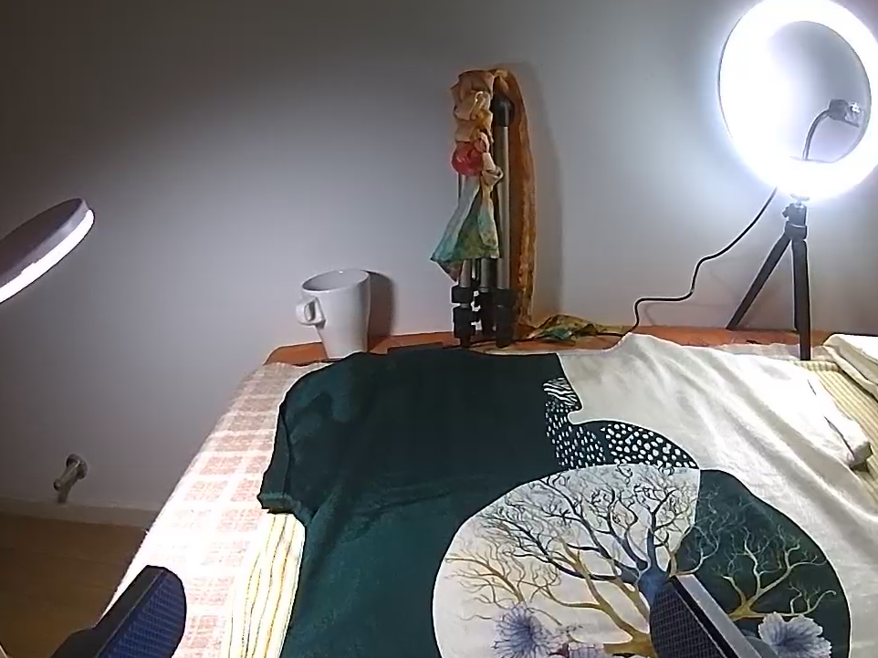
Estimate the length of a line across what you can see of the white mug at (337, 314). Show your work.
Physical size: about 8.8 cm
Edge pixels: (296, 314), (368, 314)
Size in pixels = 368 - 296 = 72 px
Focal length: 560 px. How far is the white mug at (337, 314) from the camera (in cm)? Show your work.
Depth = focal length * physical size / size in pixels = 560 * 8.8 / 72 = 68.4 cm
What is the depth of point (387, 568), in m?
0.374
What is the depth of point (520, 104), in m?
0.567
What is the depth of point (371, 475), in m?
0.467
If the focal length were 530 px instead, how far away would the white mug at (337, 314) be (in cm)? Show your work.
Depth = focal length * physical size / size in pixels = 530 * 8.8 / 72 = 64.8 cm
